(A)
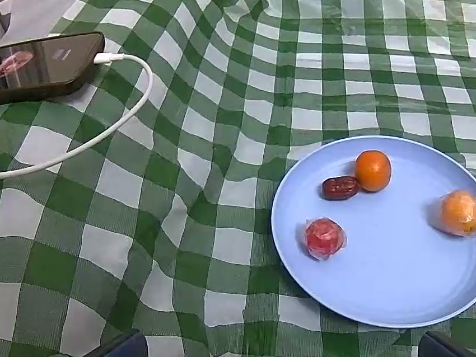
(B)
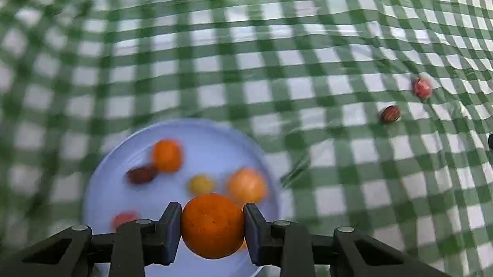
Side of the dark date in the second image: left.
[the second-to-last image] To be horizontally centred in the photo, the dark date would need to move left.
